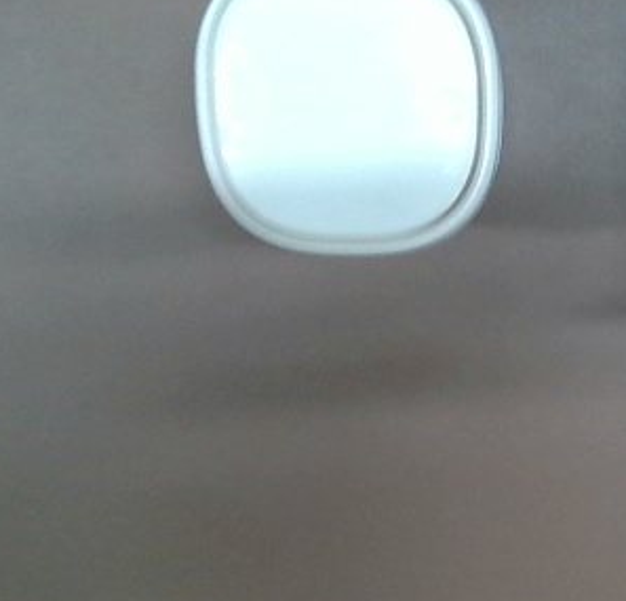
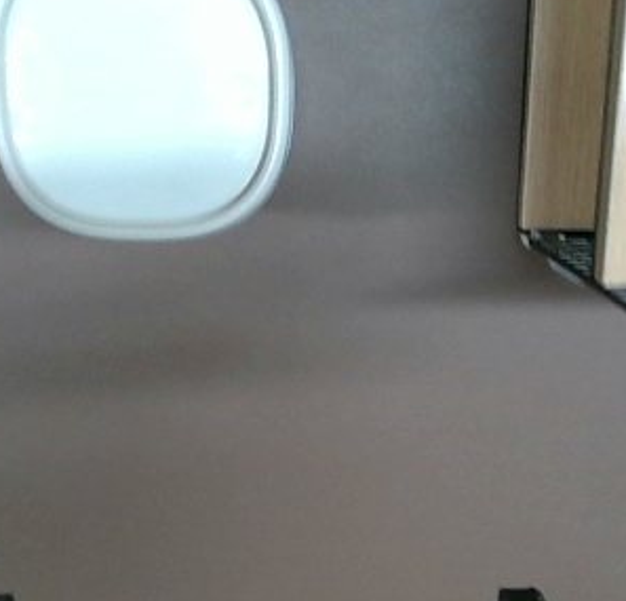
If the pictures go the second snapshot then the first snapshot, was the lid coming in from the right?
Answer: no
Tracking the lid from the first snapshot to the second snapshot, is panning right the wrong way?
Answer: yes
